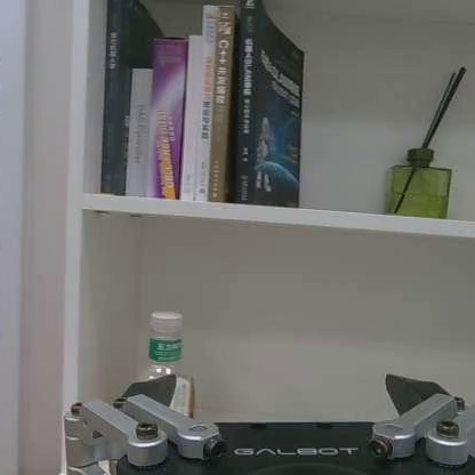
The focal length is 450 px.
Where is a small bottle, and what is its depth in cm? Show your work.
Location: (418, 191)
Endpoints: (389, 179), (450, 185)
Size in pixels = √((450 − 389)² + (185 − 179)²) = 61 px
True size ≈ 9.3 cm
Distance from the camera = focal length × true size ÷ size in pixels = 450 × 9.3 ÷ 61 = 68.6 cm
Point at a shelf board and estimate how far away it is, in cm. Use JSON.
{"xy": [95, 202], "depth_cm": 51.3}
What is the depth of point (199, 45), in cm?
54.6
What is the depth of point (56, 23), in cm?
73.0
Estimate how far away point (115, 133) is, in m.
0.563
